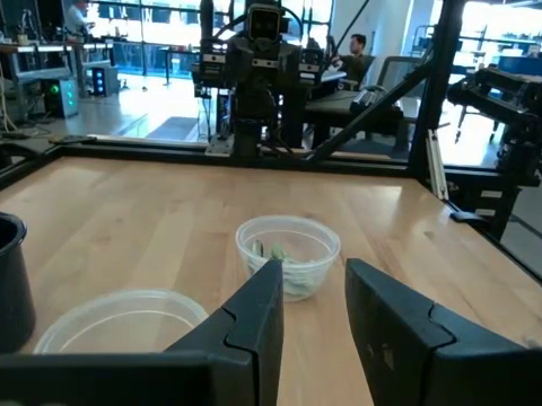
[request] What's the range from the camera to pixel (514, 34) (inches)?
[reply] 151
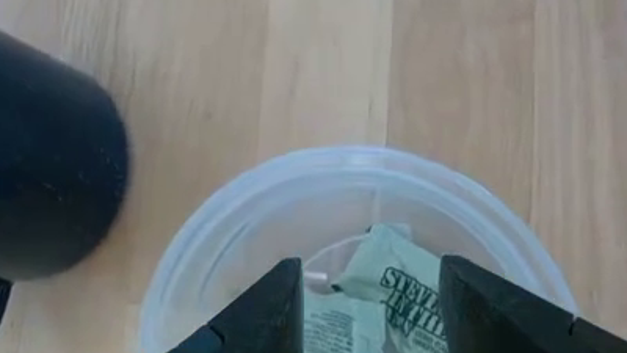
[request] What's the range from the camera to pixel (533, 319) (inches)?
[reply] 3
